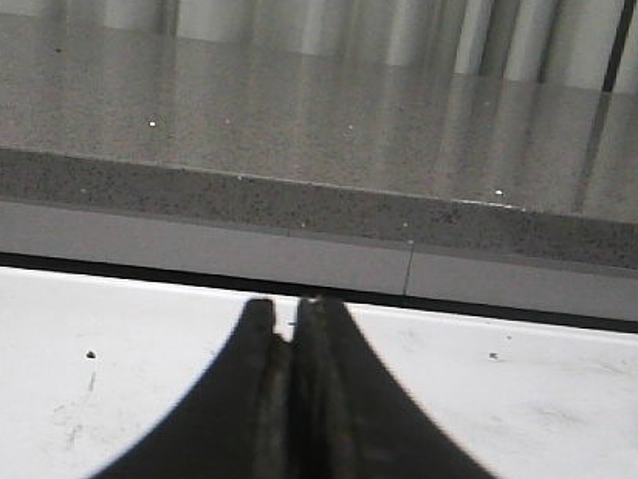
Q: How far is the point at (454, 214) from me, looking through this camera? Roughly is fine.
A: About 58 centimetres.
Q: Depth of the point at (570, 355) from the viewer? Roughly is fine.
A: About 58 centimetres.
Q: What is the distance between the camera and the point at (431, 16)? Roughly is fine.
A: About 101 centimetres.
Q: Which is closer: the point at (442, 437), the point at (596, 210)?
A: The point at (442, 437).
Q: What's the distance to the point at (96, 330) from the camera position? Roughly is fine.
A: About 52 centimetres.
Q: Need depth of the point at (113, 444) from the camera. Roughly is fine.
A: About 42 centimetres.
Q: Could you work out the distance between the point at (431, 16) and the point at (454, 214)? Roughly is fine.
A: About 51 centimetres.
